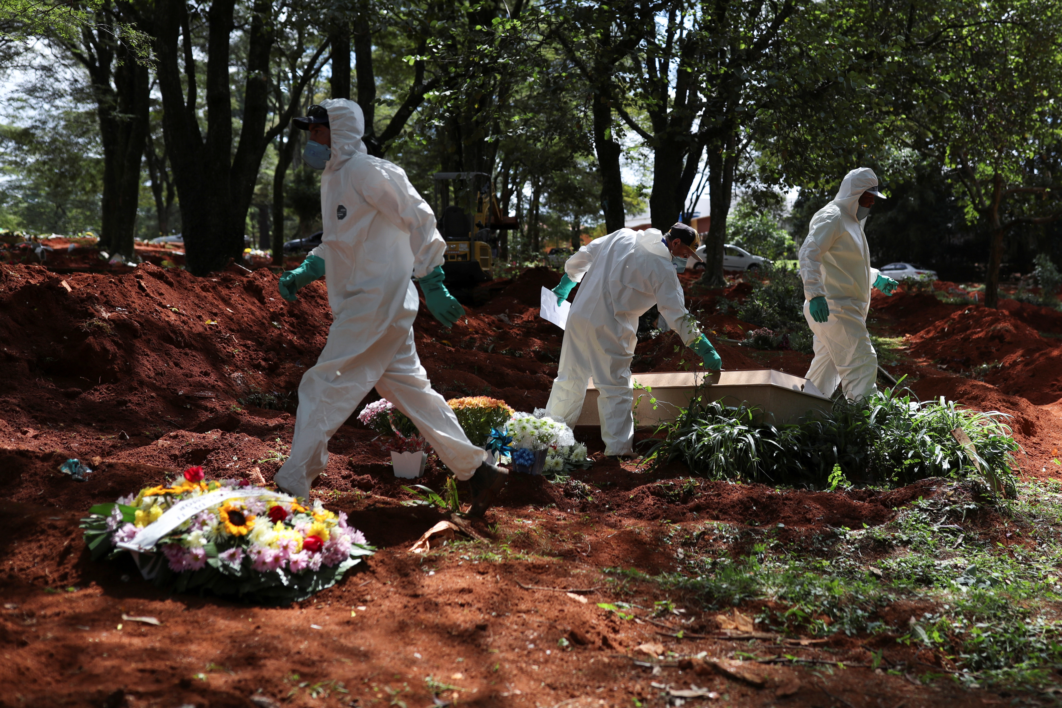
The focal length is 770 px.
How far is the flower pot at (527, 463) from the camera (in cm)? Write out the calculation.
Edges: (511, 461), (545, 461)
Real size ~ 20.8 cm
Size in pixels = 545 - 511 = 34 px
Depth = focal length * real size / size in pixels = 770 * 20.8 / 34 = 471.1 cm
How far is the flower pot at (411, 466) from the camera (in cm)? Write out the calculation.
Edges: (390, 457), (427, 457)
Real size ~ 21.5 cm
Size in pixels = 427 - 390 = 37 px
Depth = focal length * real size / size in pixels = 770 * 21.5 / 37 = 447.4 cm
